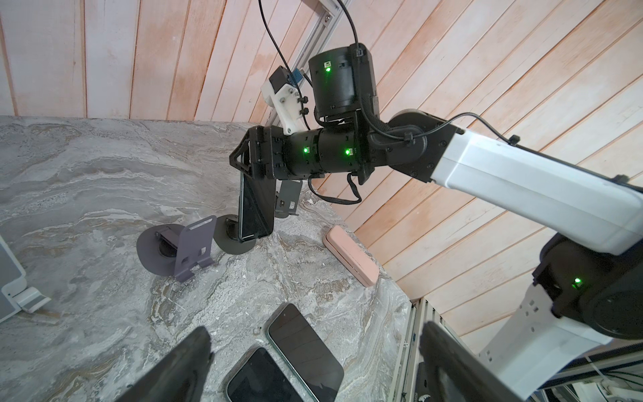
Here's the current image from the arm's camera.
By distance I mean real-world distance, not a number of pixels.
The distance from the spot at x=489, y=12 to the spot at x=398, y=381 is 75 centimetres.
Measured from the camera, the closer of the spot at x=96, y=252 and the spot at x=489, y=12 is the spot at x=96, y=252.
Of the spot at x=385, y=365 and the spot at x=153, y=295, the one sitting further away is the spot at x=385, y=365.
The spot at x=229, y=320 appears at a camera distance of 34 centimetres.
